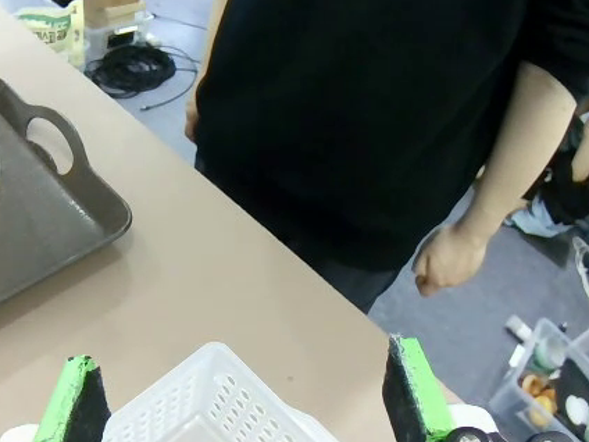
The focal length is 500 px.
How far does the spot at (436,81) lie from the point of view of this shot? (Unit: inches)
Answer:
The depth is 16.3in.
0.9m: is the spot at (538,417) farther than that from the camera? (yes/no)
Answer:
yes
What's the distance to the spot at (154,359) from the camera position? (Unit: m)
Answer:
0.339m or so.
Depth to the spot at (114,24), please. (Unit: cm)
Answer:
Looks like 198.9cm.
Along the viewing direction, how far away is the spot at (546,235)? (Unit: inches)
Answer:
The camera is 79.0in from the spot at (546,235).
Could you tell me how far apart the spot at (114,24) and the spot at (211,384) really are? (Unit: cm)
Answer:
I'd say 207.9cm.
